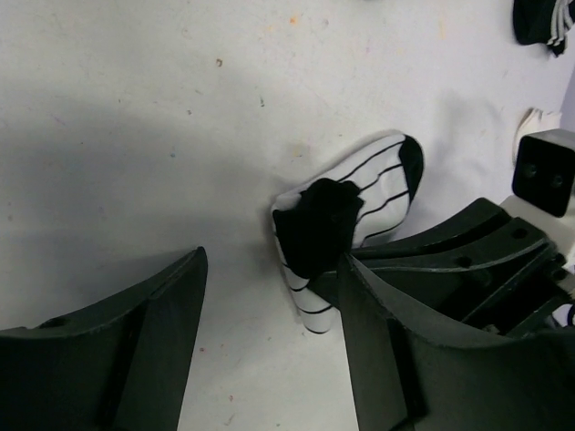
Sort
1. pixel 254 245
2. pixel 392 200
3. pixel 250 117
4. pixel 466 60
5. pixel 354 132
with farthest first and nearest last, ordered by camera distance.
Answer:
pixel 466 60 > pixel 392 200 > pixel 354 132 > pixel 254 245 > pixel 250 117

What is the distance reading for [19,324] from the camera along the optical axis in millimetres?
112

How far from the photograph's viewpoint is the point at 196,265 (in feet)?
0.429

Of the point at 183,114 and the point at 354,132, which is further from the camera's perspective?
the point at 354,132

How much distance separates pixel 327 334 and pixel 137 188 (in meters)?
0.167

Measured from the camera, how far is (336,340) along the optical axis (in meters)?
0.252

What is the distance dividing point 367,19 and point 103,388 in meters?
0.201

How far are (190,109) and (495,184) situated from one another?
0.396 metres

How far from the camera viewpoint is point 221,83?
0.140 m

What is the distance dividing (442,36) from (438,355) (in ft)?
0.850

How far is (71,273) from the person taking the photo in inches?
4.67

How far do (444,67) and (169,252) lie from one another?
9.33 inches

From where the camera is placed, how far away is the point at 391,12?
0.202m

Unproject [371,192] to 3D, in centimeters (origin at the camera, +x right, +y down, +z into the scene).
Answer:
(5.2, -1.4, 22.1)

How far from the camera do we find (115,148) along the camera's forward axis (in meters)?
0.119

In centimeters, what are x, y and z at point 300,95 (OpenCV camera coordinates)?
(0.6, -5.7, 17.0)

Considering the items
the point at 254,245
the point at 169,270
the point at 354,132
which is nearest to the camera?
the point at 169,270

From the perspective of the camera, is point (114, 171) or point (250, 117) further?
point (250, 117)

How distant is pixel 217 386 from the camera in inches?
7.09

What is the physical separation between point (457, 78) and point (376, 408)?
0.898 feet

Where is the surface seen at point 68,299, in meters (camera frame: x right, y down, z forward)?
(-0.075, 0.029, 0.120)

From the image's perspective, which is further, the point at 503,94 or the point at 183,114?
the point at 503,94

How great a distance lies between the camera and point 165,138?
5.11 inches
